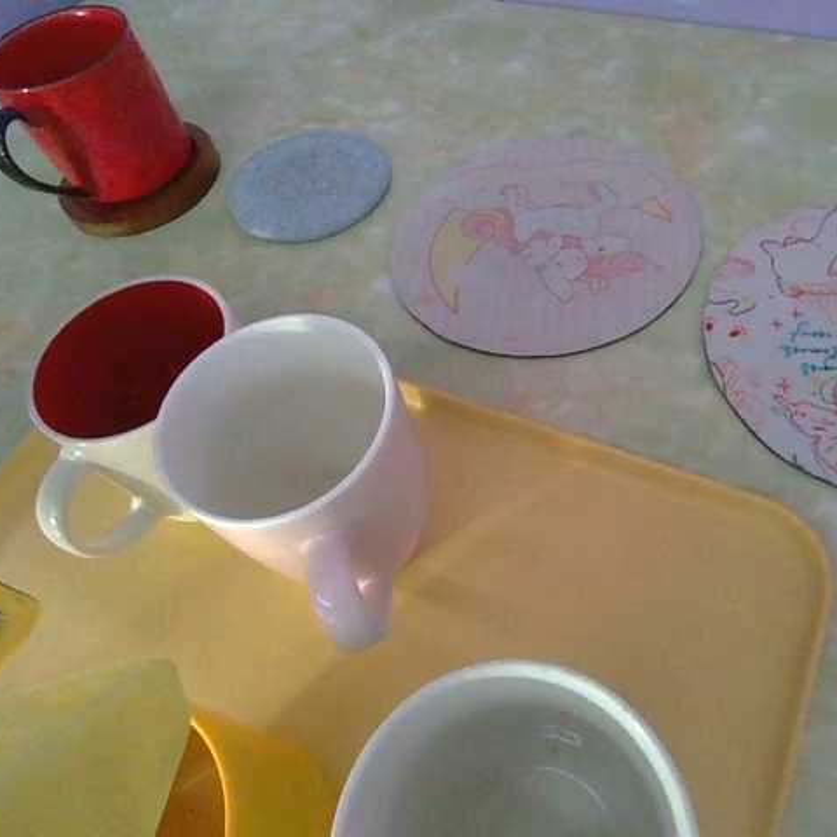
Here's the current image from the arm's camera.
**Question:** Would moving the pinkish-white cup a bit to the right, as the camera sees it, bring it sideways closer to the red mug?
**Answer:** No.

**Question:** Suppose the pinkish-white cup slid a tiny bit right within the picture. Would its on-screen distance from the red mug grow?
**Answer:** Yes.

